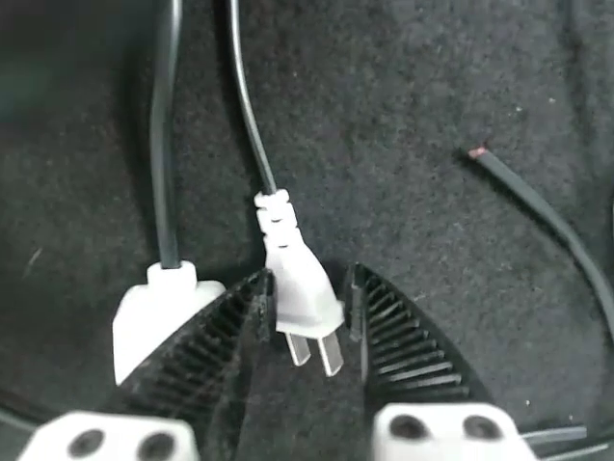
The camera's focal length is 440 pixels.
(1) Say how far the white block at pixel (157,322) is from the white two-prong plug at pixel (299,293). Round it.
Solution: 4 centimetres.
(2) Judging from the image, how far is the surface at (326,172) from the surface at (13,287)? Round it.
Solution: 9 centimetres.
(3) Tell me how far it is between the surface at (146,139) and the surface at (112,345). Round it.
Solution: 6 centimetres.
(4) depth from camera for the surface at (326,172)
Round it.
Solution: 12 centimetres.
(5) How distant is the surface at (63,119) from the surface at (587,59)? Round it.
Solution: 13 centimetres.
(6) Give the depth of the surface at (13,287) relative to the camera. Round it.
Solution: 11 centimetres.
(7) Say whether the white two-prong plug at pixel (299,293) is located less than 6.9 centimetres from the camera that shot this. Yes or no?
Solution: No.
